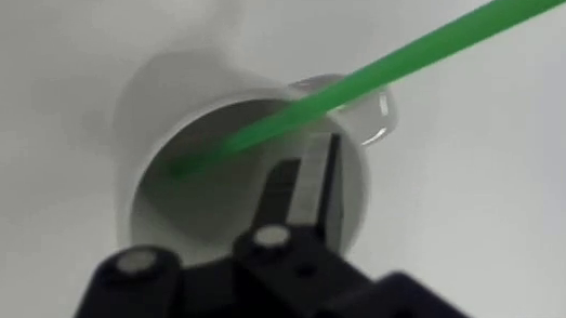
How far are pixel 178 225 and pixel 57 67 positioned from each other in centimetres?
8.6

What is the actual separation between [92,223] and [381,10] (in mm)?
172

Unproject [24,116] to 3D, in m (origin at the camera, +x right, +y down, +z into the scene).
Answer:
(-0.108, -0.019, 0.334)

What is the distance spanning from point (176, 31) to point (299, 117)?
11.5cm

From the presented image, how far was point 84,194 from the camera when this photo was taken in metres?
0.357

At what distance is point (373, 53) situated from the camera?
382mm

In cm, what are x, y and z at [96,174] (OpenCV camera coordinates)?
(-8.2, 0.6, 35.5)

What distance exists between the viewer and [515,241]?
0.471 meters

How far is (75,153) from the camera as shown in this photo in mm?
348

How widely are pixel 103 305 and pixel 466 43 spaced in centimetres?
10.7

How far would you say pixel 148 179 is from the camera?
323 mm

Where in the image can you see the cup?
(158, 97)

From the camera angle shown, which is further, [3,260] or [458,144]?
[458,144]

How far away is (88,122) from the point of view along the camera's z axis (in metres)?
0.344

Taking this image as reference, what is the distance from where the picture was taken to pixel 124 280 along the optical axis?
4.35 inches

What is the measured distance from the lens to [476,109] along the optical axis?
42.1 cm

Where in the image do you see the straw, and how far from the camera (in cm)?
(459, 35), 17.4 cm

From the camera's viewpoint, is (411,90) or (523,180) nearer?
(411,90)

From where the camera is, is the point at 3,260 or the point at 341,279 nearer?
the point at 341,279
